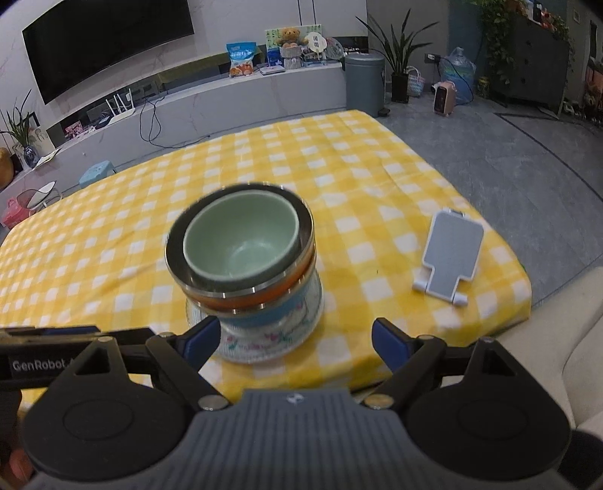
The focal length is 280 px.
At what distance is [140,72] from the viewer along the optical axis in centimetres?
143.1

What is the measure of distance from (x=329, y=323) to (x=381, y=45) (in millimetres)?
2125

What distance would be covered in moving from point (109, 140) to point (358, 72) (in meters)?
1.648

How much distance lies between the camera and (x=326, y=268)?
339mm

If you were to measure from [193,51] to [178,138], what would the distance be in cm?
63.3

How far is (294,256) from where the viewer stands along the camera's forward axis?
20.9cm

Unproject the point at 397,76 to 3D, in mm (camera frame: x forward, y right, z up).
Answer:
(1636, 707, 1259)

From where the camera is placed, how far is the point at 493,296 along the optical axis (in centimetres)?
28.2

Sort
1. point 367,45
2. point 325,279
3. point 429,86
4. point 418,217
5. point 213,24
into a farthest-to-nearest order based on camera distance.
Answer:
point 429,86
point 367,45
point 213,24
point 418,217
point 325,279

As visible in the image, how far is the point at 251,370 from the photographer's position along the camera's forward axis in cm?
26.3

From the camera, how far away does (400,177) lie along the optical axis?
1.468ft

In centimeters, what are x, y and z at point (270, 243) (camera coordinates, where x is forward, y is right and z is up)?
(25.9, -2.5, 1.0)

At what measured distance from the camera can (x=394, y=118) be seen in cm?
157.4

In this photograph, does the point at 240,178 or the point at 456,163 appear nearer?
the point at 240,178

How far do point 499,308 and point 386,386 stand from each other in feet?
1.030

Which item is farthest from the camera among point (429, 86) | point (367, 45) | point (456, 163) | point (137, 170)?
point (429, 86)

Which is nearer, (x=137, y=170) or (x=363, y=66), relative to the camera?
(x=137, y=170)

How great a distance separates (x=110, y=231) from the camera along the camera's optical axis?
1.481 feet

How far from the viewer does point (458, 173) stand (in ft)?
3.754

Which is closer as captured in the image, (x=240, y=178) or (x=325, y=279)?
(x=325, y=279)

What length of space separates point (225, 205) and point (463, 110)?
2.213 meters

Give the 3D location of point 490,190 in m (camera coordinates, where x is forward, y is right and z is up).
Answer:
(1.050, 0.880, 0.291)

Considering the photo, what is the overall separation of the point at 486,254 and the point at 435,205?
10.8cm
